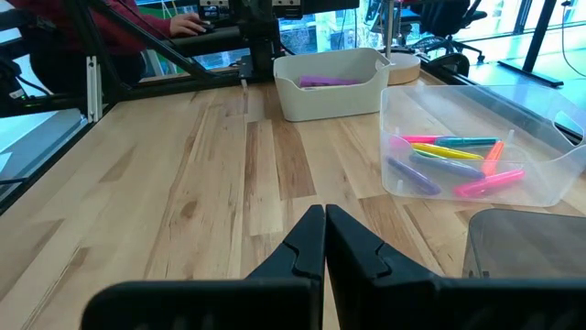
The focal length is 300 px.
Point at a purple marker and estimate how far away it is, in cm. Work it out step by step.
Pixel: (428, 188)
Edge pixels: (387, 159), (436, 193)
Size in the image = √((436 - 387)² + (193 - 159)²) = 60 px
Actual size ≈ 6.7 cm
Distance from the camera = focal length × actual size / size in the image = 300 × 6.7 / 60 = 33.5 cm
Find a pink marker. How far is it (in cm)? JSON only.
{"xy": [472, 189], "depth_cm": 31.6}
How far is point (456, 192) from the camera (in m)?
0.321
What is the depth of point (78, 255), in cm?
30.9
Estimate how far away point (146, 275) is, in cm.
27.9
